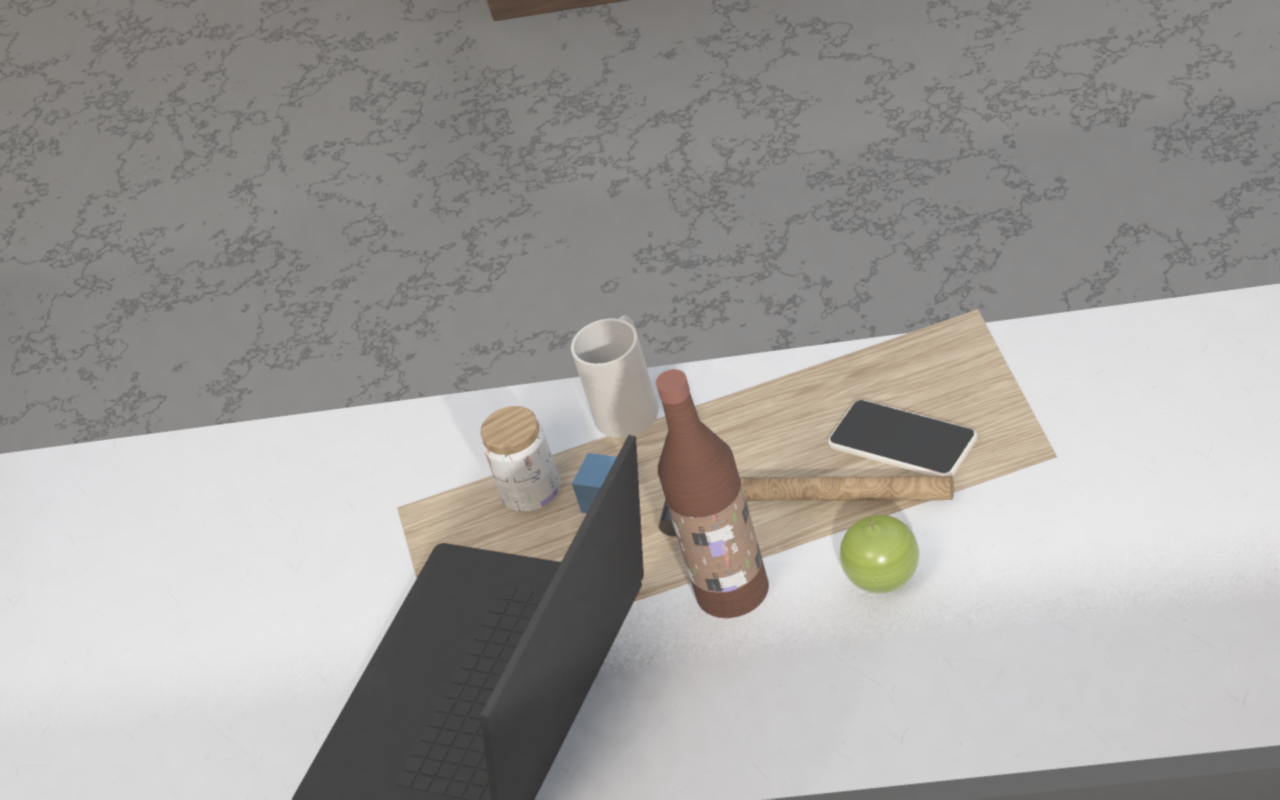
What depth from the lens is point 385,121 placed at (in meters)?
4.687

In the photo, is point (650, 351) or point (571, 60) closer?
point (650, 351)

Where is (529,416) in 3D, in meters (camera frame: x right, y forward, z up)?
(-0.116, 3.034, -0.017)

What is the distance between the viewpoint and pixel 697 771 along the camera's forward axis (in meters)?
2.781

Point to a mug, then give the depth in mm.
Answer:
[615,377], 3069 mm

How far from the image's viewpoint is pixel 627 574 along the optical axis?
290.4 centimetres

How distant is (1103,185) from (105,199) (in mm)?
1622

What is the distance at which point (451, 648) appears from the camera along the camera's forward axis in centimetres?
294.7

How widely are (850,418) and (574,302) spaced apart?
125.6 cm

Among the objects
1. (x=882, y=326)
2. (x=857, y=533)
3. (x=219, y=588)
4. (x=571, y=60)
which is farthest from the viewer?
(x=571, y=60)

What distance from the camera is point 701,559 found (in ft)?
9.364

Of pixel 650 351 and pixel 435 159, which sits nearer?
pixel 650 351

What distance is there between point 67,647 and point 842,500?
2.762 ft

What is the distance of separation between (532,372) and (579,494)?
3.775 ft

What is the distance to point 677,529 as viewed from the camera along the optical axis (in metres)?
2.845

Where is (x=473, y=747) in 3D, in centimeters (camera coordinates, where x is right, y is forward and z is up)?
(-16.4, 284.5, -34.2)

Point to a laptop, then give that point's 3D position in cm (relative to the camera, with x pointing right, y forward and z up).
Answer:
(465,652), at (-17.7, 293.9, -25.7)

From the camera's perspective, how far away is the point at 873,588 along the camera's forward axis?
2.859 m

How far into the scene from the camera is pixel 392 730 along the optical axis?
2.885 meters
